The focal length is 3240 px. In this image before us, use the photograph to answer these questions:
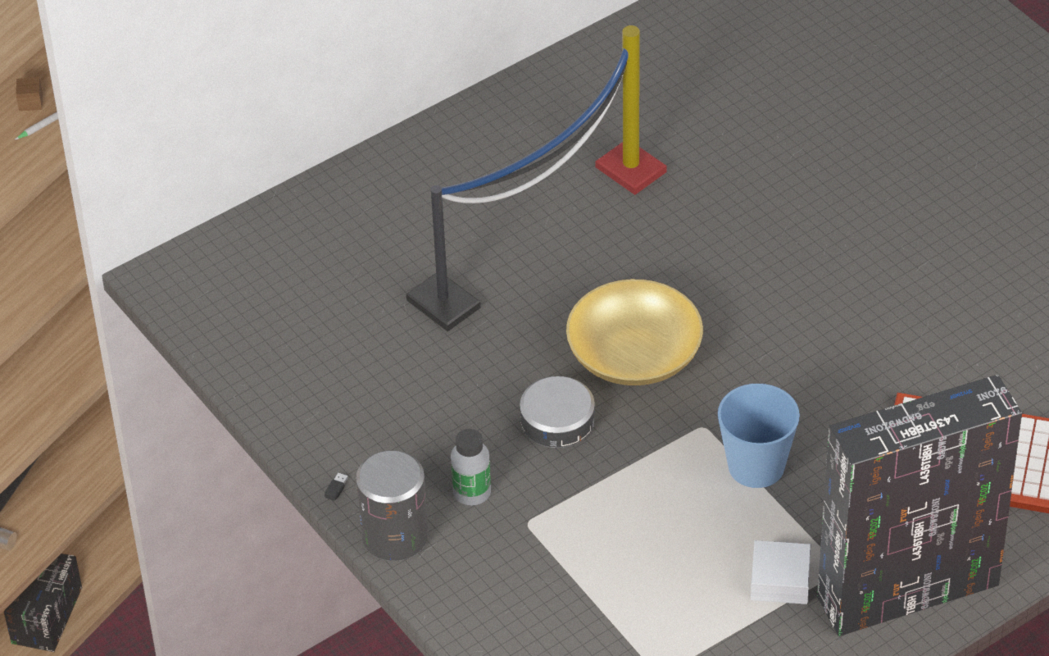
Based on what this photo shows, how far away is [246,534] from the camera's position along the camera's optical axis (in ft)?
14.411

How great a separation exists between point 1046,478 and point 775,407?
0.312 m

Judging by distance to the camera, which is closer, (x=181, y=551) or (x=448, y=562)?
(x=448, y=562)

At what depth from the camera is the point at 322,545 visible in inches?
177.88

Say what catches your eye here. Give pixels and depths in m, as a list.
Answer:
- can [392, 505]: 3.509 m

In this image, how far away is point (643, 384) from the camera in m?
3.715

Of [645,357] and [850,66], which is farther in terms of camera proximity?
[850,66]

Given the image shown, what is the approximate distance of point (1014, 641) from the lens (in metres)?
4.633

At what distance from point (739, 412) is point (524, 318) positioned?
0.321 metres

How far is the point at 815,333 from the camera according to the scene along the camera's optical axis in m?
3.799

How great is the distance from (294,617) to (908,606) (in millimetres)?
1312

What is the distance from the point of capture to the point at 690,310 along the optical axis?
12.405ft

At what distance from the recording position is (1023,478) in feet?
11.894

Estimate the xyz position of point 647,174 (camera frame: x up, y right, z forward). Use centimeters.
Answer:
(18.8, 15.1, 396.1)

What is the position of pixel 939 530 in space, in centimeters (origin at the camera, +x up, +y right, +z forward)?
(-21.4, 43.9, 342.6)

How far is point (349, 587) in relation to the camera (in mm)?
4622

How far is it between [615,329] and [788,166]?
34.6cm

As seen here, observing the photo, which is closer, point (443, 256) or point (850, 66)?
point (443, 256)
